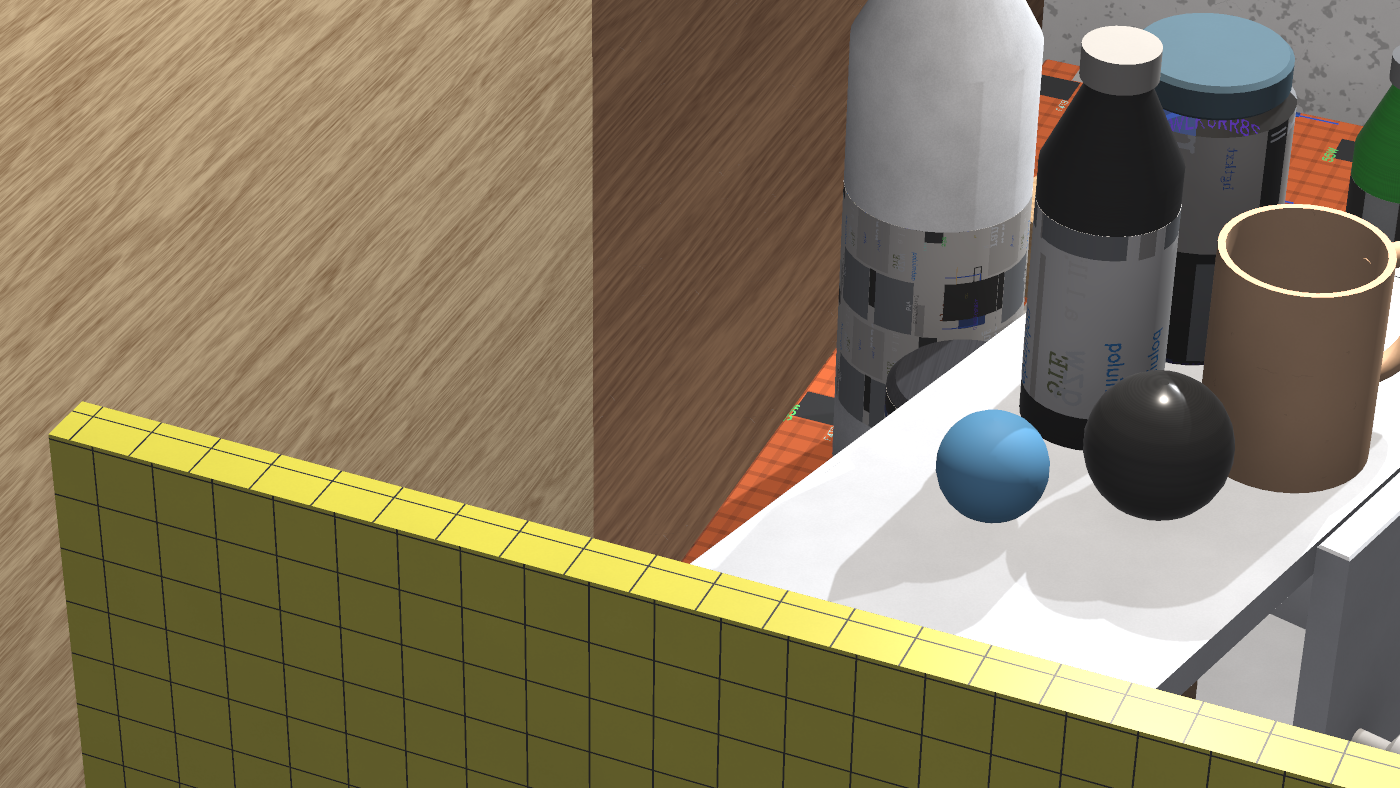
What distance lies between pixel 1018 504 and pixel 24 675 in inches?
23.99

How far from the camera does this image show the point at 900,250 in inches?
65.16

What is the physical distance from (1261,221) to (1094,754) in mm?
416

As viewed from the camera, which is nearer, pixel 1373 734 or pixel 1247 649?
pixel 1373 734

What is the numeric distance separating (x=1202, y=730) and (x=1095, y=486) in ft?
1.168

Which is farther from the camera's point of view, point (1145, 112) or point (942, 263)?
point (942, 263)

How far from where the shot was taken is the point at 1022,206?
166.1 cm

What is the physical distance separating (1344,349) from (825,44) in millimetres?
2583

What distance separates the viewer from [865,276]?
1676 mm

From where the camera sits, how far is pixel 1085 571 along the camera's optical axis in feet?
4.395

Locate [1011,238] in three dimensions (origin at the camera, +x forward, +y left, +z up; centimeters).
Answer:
(166.4, -14.4, 7.2)

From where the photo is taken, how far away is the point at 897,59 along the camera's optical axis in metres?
1.607

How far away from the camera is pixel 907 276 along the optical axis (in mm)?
1661

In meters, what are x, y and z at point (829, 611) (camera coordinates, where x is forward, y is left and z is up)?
(1.052, -0.038, -0.063)

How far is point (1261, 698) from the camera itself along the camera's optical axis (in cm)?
159.1

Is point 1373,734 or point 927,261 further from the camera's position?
point 927,261

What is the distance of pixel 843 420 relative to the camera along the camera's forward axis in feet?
5.693
